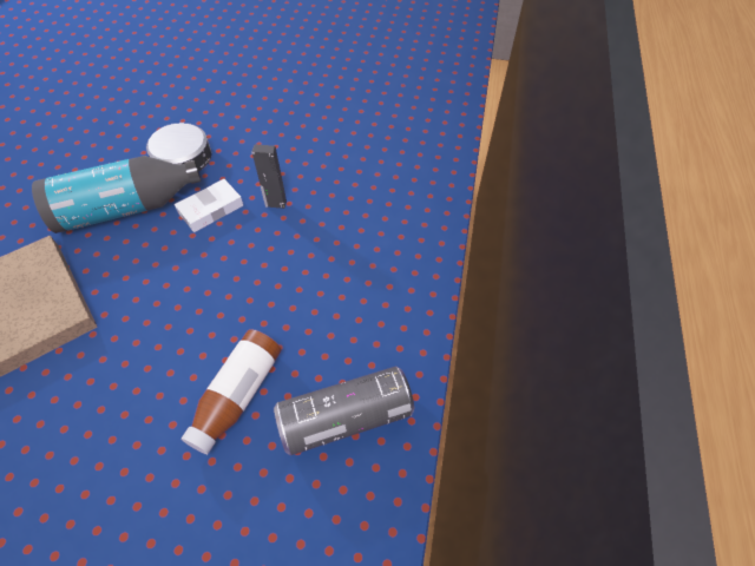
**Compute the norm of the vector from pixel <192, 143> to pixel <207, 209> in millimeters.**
119 millimetres

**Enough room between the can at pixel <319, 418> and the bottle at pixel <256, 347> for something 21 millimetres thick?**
Yes

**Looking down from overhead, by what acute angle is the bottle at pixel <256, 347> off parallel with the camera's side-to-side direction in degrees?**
65°

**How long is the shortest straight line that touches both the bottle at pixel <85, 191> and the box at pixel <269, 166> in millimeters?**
88 millimetres

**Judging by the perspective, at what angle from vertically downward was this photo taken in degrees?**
34°

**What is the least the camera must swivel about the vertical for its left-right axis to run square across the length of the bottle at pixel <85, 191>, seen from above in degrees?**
69°

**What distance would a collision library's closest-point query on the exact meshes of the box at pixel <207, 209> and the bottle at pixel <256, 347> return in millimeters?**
193 millimetres

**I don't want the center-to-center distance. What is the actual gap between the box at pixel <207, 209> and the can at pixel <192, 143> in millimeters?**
51 millimetres

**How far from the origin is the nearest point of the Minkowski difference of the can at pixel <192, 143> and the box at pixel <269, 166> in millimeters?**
116 millimetres

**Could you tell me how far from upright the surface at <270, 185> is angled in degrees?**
0°

